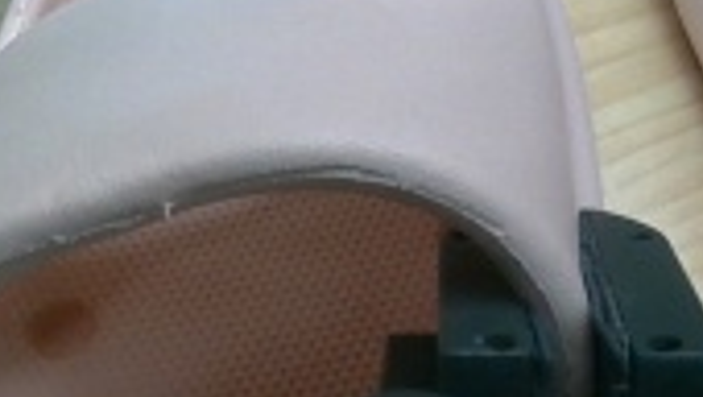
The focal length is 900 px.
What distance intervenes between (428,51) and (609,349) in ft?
0.15

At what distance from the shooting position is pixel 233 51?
110 millimetres

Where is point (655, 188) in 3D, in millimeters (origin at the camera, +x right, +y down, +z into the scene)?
(70, -3, 200)

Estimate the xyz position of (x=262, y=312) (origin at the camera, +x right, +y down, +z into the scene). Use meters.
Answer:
(-0.014, 0.019, 0.150)

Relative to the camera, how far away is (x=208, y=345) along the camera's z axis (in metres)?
0.15

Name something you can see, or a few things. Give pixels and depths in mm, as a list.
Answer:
- pale pink rubber slipper (233, 117): 98 mm

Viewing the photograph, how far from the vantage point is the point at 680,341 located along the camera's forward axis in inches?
3.16

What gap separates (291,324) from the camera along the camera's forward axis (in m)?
0.15

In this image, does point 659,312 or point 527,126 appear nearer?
point 659,312

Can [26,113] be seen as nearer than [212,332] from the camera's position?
Yes

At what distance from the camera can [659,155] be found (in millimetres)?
206

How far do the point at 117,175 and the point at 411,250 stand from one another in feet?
0.22

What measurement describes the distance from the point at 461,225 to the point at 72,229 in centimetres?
3.8

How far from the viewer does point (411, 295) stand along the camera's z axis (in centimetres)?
14.7

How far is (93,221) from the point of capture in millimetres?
92

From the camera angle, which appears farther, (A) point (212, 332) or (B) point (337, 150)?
(A) point (212, 332)

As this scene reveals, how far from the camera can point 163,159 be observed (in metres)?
0.09
